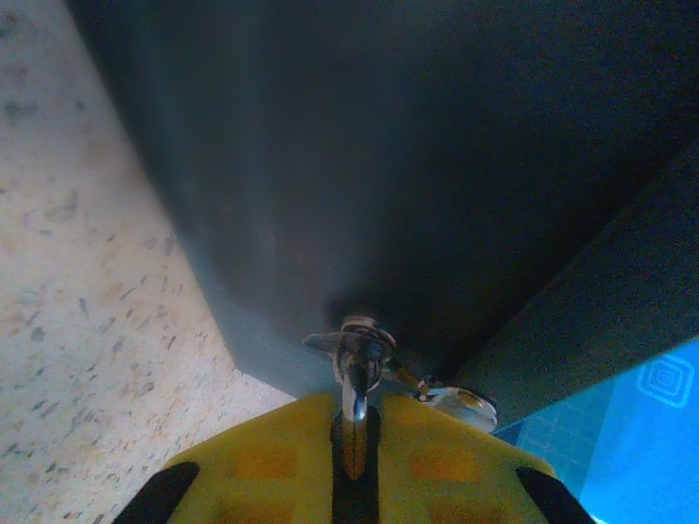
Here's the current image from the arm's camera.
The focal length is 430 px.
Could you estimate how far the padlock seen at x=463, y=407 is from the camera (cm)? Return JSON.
{"answer_cm": 8.6}
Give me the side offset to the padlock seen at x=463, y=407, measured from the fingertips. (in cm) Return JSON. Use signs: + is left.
{"left_cm": -2.2}
